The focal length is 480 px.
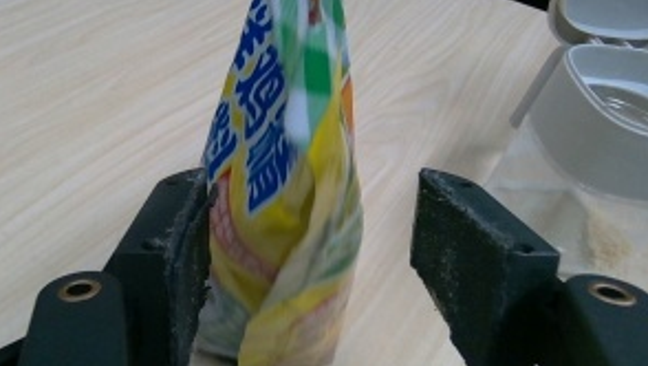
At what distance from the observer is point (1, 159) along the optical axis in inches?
10.69

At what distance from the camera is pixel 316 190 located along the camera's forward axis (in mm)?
117

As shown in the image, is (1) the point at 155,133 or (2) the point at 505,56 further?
(2) the point at 505,56

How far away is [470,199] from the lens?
0.093 metres

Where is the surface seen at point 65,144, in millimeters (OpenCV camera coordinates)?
(-166, -25, 289)

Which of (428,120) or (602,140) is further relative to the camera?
(428,120)

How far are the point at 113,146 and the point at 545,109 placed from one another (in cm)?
25.0

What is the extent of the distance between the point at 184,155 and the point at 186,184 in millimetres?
220

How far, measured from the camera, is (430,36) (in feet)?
1.536

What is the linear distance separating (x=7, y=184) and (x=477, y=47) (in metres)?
0.407

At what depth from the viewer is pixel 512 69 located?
446 millimetres

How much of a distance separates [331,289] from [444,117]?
256 millimetres

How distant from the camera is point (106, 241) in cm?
24.6

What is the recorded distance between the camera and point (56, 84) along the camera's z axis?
1.079 ft

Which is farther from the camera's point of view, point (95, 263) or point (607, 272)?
point (607, 272)

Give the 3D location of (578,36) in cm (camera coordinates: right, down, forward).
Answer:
(13.4, -7.8, 26.8)

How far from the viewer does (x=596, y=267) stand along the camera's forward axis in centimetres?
29.0
